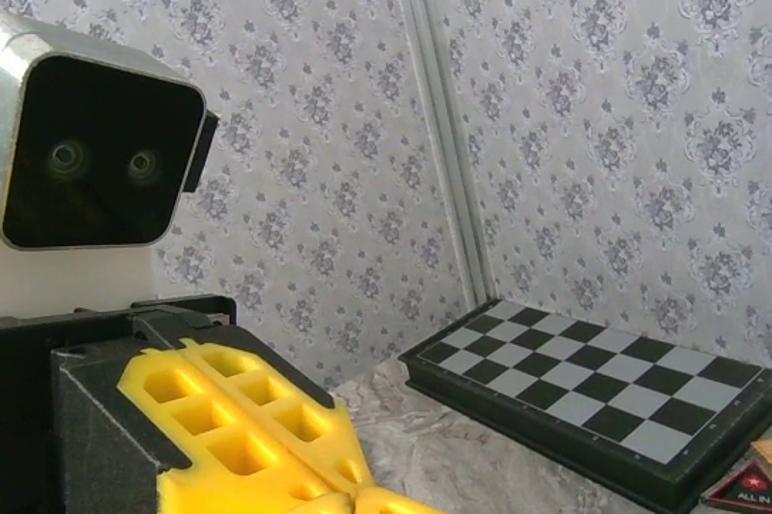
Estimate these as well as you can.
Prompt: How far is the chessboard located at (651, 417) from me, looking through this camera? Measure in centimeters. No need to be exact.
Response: Close to 49cm.

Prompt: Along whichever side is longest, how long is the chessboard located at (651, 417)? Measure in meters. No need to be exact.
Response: Roughly 0.36m.

